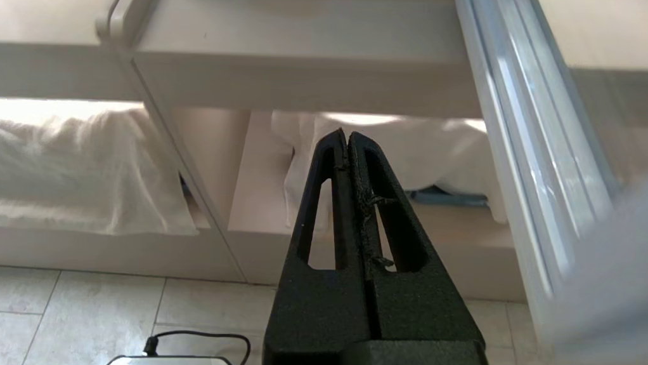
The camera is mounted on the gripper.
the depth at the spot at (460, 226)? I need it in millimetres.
852
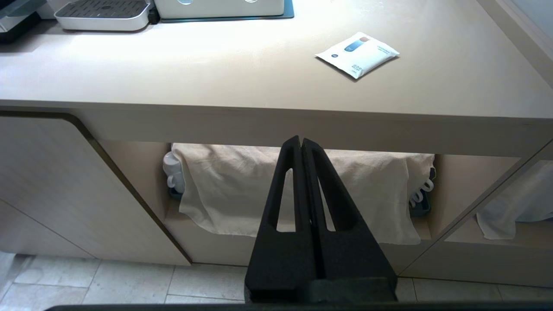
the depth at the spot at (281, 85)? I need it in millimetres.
472
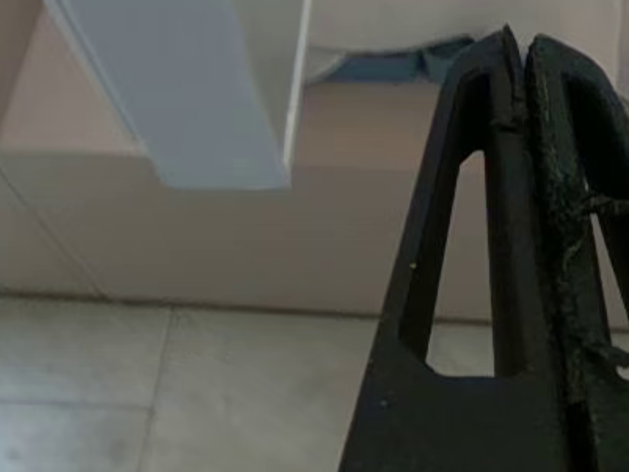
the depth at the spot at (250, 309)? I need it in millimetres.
1290
